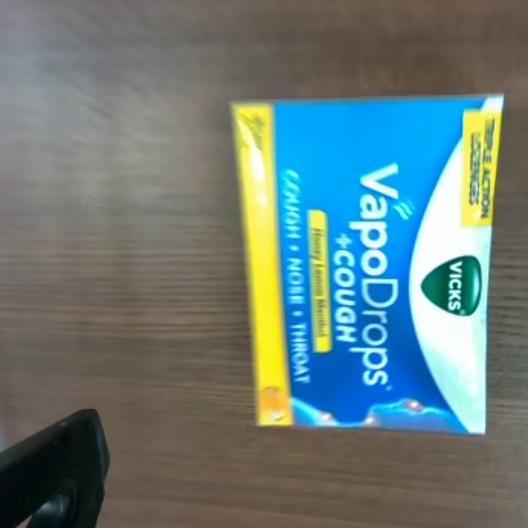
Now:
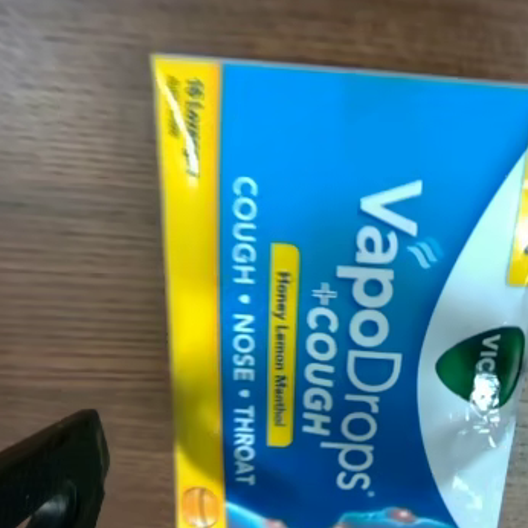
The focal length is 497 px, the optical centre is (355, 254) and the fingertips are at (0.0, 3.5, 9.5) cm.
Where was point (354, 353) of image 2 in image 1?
[366, 281]
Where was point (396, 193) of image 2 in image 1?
[382, 172]
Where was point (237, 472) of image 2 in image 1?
[296, 373]
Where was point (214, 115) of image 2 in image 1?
[270, 135]
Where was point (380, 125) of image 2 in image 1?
[368, 131]
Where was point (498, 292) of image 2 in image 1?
[455, 231]
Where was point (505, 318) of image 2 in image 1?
[463, 249]
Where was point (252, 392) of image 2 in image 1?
[303, 312]
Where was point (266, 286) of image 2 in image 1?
[307, 238]
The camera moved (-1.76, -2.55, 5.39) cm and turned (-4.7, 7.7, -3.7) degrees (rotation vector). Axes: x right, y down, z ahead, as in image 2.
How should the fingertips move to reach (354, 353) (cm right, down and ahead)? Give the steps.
Same point in image 1: (366, 281)
Lens distortion: small
Corrected for the turn = (366, 281) rotated by (4.7, -7.7, 3.7) degrees = (299, 239)
Shift in y = 239 − 353 = -114 px
Pixels from centre = 239 − 254 = -15 px
Depth = (focal length × move down − pixels from centre × move ahead) ÷ shift = (497 × (-2.55) − (-15) × 5.39) ÷ (-114) = (-1267.35 − (-80.85)) ÷ (-114) = -1186.5 ÷ (-114) = 10.4 cm
Right of the camera = (x − centre x) × depth ÷ focal length = (354 − 355) × 10.4 ÷ 497 = 0.0 cm
Down from the camera = (y − centre y) × depth ÷ focal length = (353 − 254) × 10.4 ÷ 497 = 2.1 cm
From the fingertips = (right, down, depth) − fingertips = (0.0, 2.1, 10.4) − (0.0, 3.5, 9.5) = (0.0, -1.4, 0.9) cm
Between the fingers? maybe
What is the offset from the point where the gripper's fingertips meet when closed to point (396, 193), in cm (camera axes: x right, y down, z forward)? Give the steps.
Same point in image 1: (382, 172)
Lens distortion: small
Corrected for the turn = (382, 172) rotated by (4.7, -7.7, 3.7) degrees = (322, 129)
Shift in x = 322 − 396 = -74 px
Pixels from centre = 322 − 355 = -33 px
Depth = (focal length × move right − pixels from centre × move ahead) ÷ shift = (497 × (-1.76) − (-33) × 5.39) ÷ (-74) = (-874.72 − (-177.87)) ÷ (-74) = -696.85 ÷ (-74) = 9.4 cm
Right of the camera = (x − centre x) × depth ÷ focal length = (396 − 355) × 9.4 ÷ 497 = 0.8 cm
Down from the camera = (y − centre y) × depth ÷ focal length = (193 − 254) × 9.4 ÷ 497 = -1.2 cm
From the fingertips = (right, down, depth) − fingertips = (0.8, -1.2, 9.4) − (0.0, 3.5, 9.5) = (0.8, -4.7, -0.1) cm
Between the fingers? no
